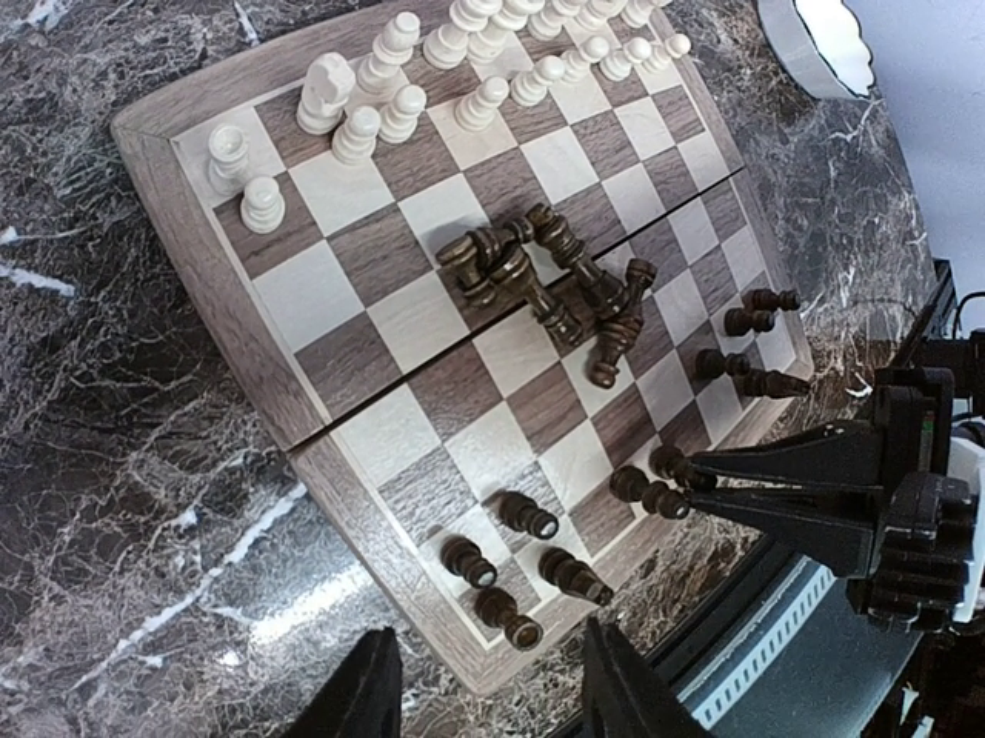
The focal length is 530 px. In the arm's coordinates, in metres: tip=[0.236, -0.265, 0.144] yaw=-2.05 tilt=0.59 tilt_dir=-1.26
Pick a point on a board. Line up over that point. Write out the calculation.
Board: pixel (416, 403)
Spot straight below the gripper: (366, 516)
Gap right in the picture ≈ 0.020 m
Gap up in the picture ≈ 0.042 m
Picture right, in the arm's axes = (cos(yaw), sin(yaw)) = (cos(-2.05), sin(-2.05)) = (-0.461, -0.887)
Picture up, in the arm's axes = (-sin(yaw), cos(yaw)) = (0.887, -0.461)
Move = gap right × picture right + gap up × picture up = 0.020 × (-0.461, -0.887) + 0.042 × (0.887, -0.461) = (0.028, -0.037) m
Goal = tip + move = (0.236, -0.265) + (0.028, -0.037) = (0.264, -0.302) m
Distance to move = √(0.028² + (-0.037)²) = 0.046 m
Lined up to begin with (within 0.02 m)? 0.046 ≥ 0.02, so no
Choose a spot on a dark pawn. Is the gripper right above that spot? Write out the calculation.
Dark pawn: pixel (562, 569)
Spot straight below the gripper: (366, 516)
Gap right in the picture ≈ 0.076 m
Gap up in the picture ≈ -0.029 m
Picture right, in the arm's axes = (cos(yaw), sin(yaw)) = (cos(-2.05), sin(-2.05)) = (-0.461, -0.887)
Picture up, in the arm's axes = (-sin(yaw), cos(yaw)) = (0.887, -0.461)
Move = gap right × picture right + gap up × picture up = 0.076 × (-0.461, -0.887) + (-0.029) × (0.887, -0.461) = (-0.061, -0.054) m
Goal = tip + move = (0.236, -0.265) + (-0.061, -0.054) = (0.175, -0.319) m
Distance to move = √((-0.061)² + (-0.054)²) = 0.081 m
Lined up (within 0.02 m)? 0.081 ≥ 0.02, so no
